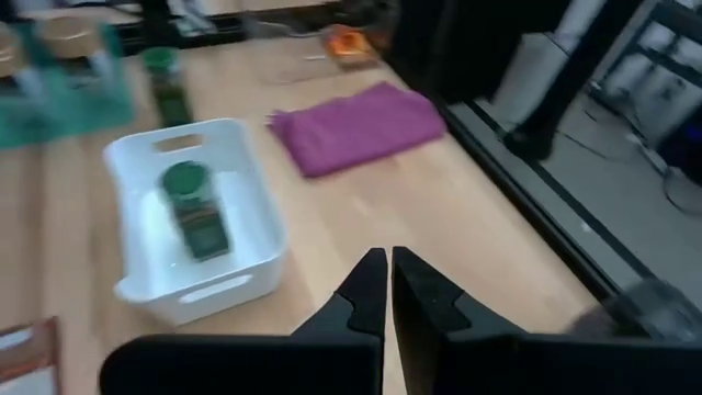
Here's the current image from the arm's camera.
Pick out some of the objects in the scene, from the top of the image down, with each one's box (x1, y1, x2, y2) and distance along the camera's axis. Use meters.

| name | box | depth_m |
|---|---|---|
| jar with wooden lid | [36, 16, 114, 89] | 0.421 |
| teal tray | [0, 23, 135, 149] | 0.444 |
| orange package | [327, 24, 377, 67] | 0.661 |
| green-lid spice jar | [141, 47, 193, 127] | 0.413 |
| purple folded cloth | [269, 82, 445, 178] | 0.538 |
| white plastic basket | [104, 119, 288, 325] | 0.362 |
| green-lid spice jar | [161, 161, 229, 261] | 0.298 |

